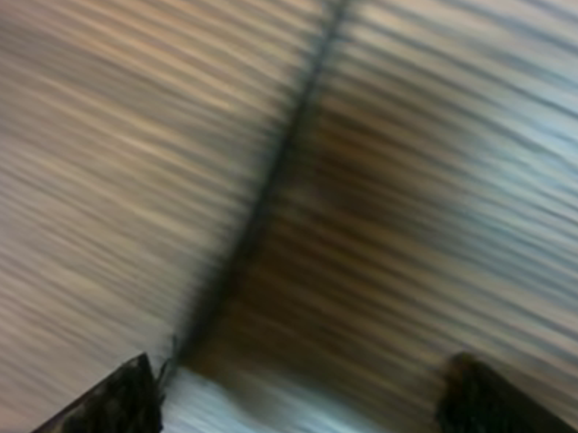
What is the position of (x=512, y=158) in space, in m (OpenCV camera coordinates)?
(0.044, -0.011, 0.090)

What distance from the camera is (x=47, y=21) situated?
0.373 feet

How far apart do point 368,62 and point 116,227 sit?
68 mm

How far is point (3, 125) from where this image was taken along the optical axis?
0.119m

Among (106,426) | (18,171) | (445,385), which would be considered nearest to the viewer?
(106,426)

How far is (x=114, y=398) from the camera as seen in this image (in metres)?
0.075

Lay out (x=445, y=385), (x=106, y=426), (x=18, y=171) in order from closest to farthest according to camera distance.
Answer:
(x=106, y=426), (x=445, y=385), (x=18, y=171)

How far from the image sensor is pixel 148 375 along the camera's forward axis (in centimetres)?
8.7

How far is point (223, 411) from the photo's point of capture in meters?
0.110

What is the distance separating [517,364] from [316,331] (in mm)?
41

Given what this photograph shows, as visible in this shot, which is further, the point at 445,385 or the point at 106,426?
the point at 445,385

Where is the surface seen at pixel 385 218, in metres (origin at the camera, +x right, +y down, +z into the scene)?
(0.020, 0.000, 0.097)

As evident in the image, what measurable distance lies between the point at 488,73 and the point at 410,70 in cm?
1.5

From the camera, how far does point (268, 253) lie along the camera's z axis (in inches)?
4.10

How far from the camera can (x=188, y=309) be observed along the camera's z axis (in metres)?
0.110

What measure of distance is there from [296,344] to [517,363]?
46mm

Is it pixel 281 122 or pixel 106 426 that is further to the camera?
pixel 281 122

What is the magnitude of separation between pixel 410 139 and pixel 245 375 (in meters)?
0.063

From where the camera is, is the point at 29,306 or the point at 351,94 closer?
the point at 351,94

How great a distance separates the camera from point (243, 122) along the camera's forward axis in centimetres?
10.3

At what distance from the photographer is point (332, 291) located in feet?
0.332

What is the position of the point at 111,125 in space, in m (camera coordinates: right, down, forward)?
(-0.041, -0.021, 0.112)

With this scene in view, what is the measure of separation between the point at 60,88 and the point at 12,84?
0.013 m
